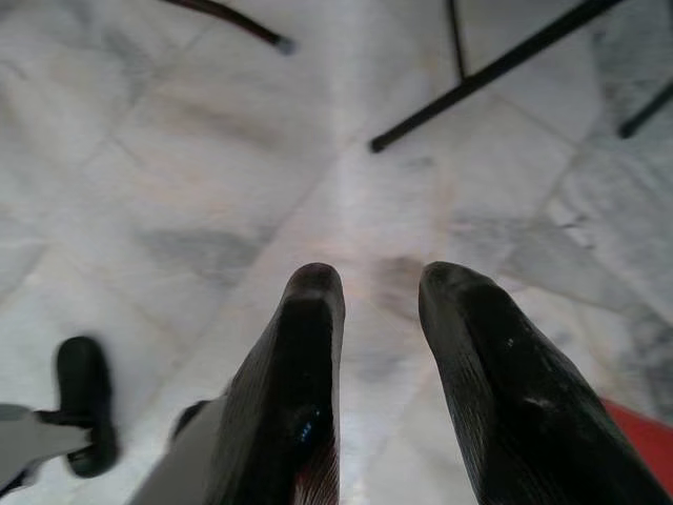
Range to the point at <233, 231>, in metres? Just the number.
0.675

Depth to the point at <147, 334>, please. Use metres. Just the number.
0.643

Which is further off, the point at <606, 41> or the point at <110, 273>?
point at <606, 41>

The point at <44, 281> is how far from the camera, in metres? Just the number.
0.652

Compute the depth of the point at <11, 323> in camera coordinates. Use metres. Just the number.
0.641

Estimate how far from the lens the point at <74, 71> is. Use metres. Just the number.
0.755

